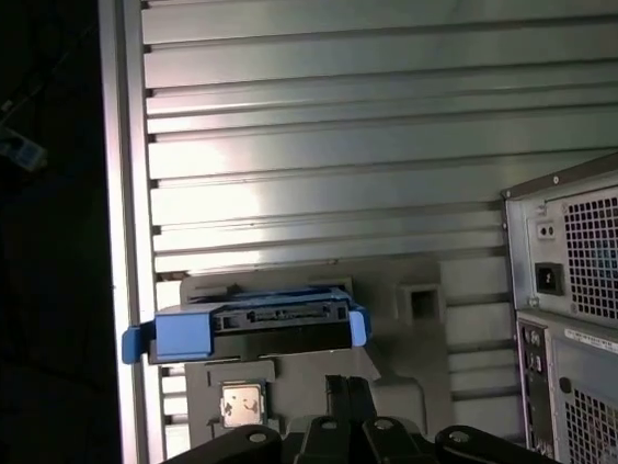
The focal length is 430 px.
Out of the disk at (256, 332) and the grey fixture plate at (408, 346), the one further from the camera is the grey fixture plate.
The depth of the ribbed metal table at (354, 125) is 37.6 cm.
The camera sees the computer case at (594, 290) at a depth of 27.3 cm.
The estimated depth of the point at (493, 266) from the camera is 36.9 cm.
